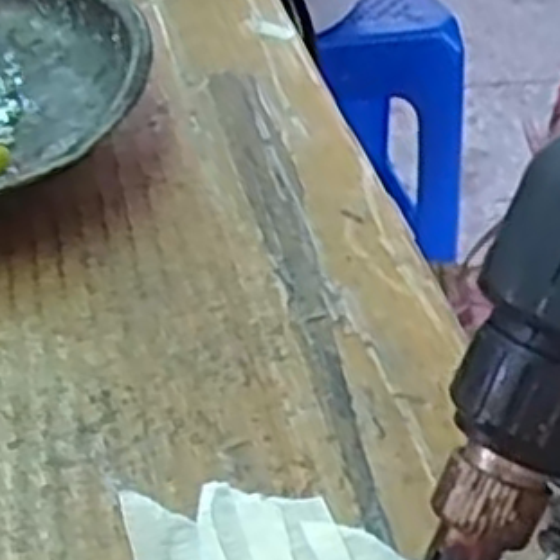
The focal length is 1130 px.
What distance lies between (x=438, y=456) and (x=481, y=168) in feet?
5.427

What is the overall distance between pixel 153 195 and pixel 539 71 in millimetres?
1863

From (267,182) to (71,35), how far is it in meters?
0.090

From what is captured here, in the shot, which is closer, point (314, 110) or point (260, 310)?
point (260, 310)

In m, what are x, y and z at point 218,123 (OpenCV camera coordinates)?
(-0.019, -0.047, 0.343)

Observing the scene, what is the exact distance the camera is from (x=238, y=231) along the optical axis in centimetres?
29.8

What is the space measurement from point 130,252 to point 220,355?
1.82 inches

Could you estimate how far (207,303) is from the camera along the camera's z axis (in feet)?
0.896

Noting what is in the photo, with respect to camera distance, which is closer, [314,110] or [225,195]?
[225,195]

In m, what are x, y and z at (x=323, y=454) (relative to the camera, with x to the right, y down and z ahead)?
(0.009, 0.036, 0.233)

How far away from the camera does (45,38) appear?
1.175ft

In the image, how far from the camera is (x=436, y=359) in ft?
0.849

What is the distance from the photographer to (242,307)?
0.273 meters

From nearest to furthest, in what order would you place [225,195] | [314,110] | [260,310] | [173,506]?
[173,506] < [260,310] < [225,195] < [314,110]

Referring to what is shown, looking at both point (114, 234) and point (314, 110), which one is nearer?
point (114, 234)

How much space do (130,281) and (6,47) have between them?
4.76 inches

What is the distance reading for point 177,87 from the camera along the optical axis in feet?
1.189

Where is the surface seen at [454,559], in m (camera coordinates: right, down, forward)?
(0.022, 0.035, 0.141)

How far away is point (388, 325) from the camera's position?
0.878 ft

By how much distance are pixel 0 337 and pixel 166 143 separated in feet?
0.316

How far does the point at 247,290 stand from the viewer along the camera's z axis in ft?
0.912

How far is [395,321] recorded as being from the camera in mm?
269

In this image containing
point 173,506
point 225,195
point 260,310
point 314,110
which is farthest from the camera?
point 314,110
